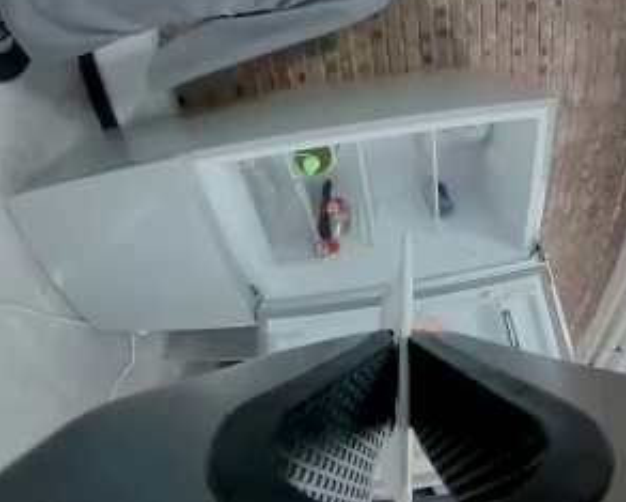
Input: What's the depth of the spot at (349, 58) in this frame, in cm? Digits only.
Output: 98.1
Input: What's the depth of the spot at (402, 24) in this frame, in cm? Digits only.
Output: 88.0
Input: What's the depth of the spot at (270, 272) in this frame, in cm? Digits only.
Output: 98.7
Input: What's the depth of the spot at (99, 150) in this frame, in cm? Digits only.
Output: 87.8
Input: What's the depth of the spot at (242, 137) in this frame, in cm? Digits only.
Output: 68.3
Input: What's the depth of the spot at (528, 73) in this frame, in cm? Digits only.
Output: 90.5
